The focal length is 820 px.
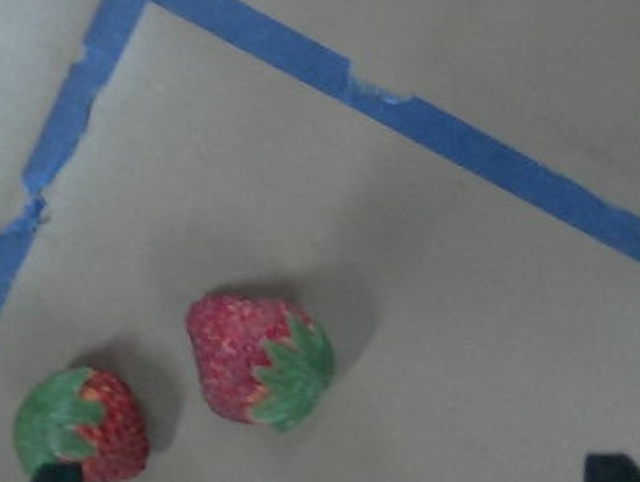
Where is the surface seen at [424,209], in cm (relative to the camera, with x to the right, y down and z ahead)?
(2.5, -0.8, 20.3)

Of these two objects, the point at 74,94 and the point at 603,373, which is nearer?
the point at 74,94

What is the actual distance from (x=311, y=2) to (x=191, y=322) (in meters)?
0.08

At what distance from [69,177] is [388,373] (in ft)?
0.32

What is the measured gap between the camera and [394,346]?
0.22m

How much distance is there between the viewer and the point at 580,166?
19.8 centimetres

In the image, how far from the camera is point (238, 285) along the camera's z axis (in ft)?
0.70

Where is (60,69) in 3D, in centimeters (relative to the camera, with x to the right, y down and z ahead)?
(-6.2, -4.1, 19.1)

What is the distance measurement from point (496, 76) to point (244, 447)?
0.400 feet

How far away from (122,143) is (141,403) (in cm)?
7.5

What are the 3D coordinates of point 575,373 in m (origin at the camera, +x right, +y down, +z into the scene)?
(0.066, 0.034, 0.220)

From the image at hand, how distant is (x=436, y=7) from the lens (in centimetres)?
18.4

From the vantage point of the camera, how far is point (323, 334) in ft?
0.67

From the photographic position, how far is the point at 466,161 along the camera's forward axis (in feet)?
0.65

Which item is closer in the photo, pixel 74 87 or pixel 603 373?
pixel 74 87

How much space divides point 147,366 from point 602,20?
0.14 meters

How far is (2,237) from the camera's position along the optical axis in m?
0.21

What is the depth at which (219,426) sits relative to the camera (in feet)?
0.76

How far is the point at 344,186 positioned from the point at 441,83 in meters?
0.03

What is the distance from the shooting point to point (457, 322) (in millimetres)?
215
